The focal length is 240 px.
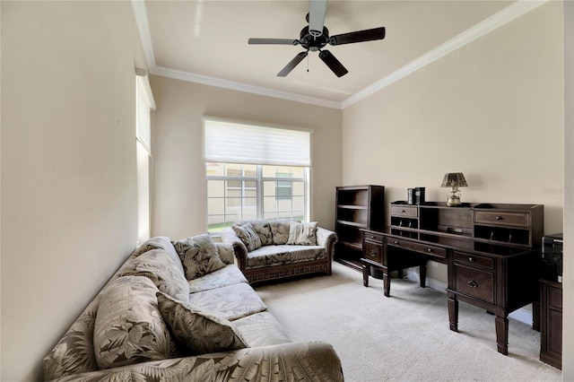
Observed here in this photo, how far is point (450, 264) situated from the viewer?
7.46 feet

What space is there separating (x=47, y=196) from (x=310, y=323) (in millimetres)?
2228

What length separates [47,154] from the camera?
892mm

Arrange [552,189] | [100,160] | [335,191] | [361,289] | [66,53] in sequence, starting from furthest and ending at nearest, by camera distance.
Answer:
[335,191] > [361,289] > [552,189] > [100,160] > [66,53]

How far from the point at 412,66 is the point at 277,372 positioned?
3942 mm

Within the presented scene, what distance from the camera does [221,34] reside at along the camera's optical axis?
2.77 metres

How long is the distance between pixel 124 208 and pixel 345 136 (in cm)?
392

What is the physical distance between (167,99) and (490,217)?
425 centimetres

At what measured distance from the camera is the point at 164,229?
3.55 meters

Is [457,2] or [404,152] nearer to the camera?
[457,2]

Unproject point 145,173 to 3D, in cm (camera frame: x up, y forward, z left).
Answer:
(24, 328, 191)

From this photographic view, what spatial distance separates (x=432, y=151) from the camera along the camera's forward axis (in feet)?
10.6

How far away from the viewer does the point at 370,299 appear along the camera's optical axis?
284cm

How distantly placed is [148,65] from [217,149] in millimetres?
1405

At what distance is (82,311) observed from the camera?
119 centimetres

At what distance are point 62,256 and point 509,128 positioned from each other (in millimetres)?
3649

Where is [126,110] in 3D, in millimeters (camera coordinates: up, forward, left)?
(676, 2051, 1349)

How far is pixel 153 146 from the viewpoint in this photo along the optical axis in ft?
11.5

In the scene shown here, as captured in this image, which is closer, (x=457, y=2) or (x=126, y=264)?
(x=126, y=264)

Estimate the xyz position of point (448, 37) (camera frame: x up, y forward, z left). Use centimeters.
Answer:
(180, 285, -189)

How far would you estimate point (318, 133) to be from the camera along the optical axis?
4.67 meters

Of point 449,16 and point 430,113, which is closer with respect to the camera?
point 449,16

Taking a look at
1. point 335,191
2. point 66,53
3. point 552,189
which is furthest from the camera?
point 335,191
